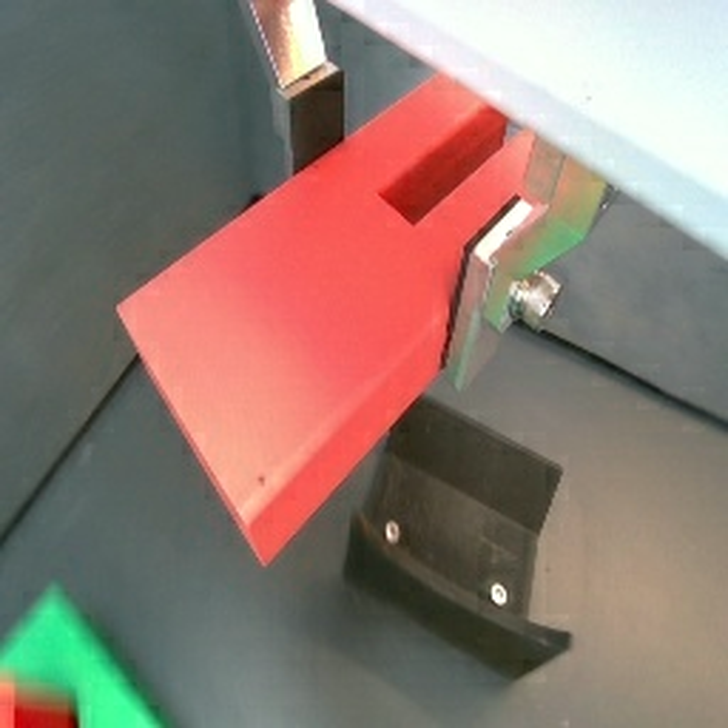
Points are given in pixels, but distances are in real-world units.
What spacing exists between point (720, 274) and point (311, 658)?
0.398m

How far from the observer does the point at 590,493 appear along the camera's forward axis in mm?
342

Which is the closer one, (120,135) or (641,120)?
(641,120)

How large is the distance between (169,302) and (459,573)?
243mm

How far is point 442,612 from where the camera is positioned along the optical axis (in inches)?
10.30

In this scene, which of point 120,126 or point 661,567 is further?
point 120,126

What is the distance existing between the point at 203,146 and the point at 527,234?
14.87 inches

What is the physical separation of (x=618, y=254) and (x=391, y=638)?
0.307 metres

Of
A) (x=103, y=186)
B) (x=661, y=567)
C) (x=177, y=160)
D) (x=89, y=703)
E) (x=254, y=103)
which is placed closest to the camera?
(x=89, y=703)

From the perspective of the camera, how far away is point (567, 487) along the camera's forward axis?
1.123 ft

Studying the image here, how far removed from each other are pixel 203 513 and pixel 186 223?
0.198m

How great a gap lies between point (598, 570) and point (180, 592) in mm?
288

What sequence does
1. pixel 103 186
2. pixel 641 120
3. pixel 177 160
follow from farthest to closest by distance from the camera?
pixel 177 160, pixel 103 186, pixel 641 120

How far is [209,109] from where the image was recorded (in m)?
0.418

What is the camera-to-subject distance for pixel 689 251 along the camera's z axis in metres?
0.373

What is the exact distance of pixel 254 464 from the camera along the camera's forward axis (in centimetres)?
10.4

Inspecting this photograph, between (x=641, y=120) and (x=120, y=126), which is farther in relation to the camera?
(x=120, y=126)

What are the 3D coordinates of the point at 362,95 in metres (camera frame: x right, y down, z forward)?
(0.007, -0.194, 0.421)

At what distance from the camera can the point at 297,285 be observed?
0.427 ft

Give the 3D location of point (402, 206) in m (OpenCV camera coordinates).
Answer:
(0.017, -0.045, 0.164)

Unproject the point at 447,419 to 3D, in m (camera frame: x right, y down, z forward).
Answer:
(0.067, 0.028, 0.322)

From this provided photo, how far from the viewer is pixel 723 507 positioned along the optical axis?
345mm

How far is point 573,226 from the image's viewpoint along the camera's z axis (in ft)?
0.337
